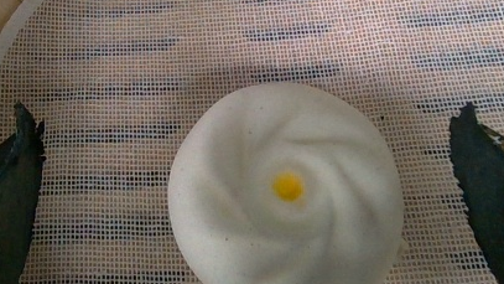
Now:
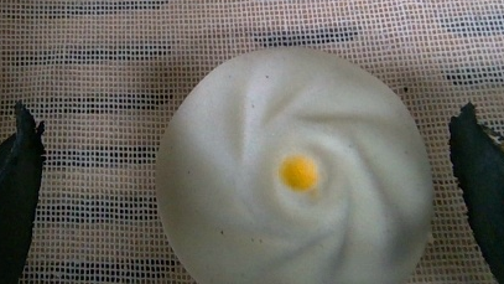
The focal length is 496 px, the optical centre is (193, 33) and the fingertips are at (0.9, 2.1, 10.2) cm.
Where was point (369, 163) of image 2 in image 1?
[347, 178]
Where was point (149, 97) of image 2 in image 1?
[159, 127]
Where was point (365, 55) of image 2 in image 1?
[347, 88]
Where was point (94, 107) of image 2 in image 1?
[112, 137]
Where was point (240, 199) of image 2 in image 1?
[241, 209]
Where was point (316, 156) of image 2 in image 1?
[303, 173]
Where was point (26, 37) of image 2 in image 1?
[51, 76]
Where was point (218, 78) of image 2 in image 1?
[220, 110]
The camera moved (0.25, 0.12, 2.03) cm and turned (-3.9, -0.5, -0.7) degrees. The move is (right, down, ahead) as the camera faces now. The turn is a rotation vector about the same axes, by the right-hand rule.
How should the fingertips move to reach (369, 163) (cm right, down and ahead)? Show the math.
Same point in image 1: (347, 178)
Lens distortion: small
With the camera's turn undone = (347, 178) rotated by (3.9, 0.5, 0.7) degrees = (347, 144)
Parallax in x = 347 − 369 = -22 px
Pixels from centre = 347 − 193 = 154 px
Depth = (focal length × move right − pixels from centre × move ahead) ÷ parallax = (496 × 0.25 − 154 × 2.03) ÷ (-22) = (124 − 312.62) ÷ (-22) = -188.62 ÷ (-22) = 8.6 cm
Right of the camera = (x − centre x) × depth ÷ focal length = (369 − 193) × 8.6 ÷ 496 = 3.1 cm
Down from the camera = (y − centre y) × depth ÷ focal length = (163 − 33) × 8.6 ÷ 496 = 2.3 cm
From the fingertips = (right, down, depth) − fingertips = (3.1, 2.3, 8.6) − (0.9, 2.1, 10.2) = (2.2, 0.2, -1.6) cm
Between the fingers? maybe
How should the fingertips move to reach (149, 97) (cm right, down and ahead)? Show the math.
Same point in image 1: (159, 127)
Lens distortion: small
With the camera's turn undone = (159, 127) rotated by (3.9, 0.5, 0.7) degrees = (163, 92)
Parallax in x = 163 − 149 = 14 px
Pixels from centre = 163 − 193 = -30 px
Depth = (focal length × move right − pixels from centre × move ahead) ÷ parallax = (496 × 0.25 − (-30) × 2.03) ÷ 14 = (124 − (-60.9)) ÷ 14 = 184.9 ÷ 14 = 13.2 cm
Right of the camera = (x − centre x) × depth ÷ focal length = (149 − 193) × 13.2 ÷ 496 = -1.2 cm
Down from the camera = (y − centre y) × depth ÷ focal length = (97 − 33) × 13.2 ÷ 496 = 1.7 cm
From the fingertips = (right, down, depth) − fingertips = (-1.2, 1.7, 13.2) − (0.9, 2.1, 10.2) = (-2.1, -0.4, 3.0) cm
Between the fingers? no
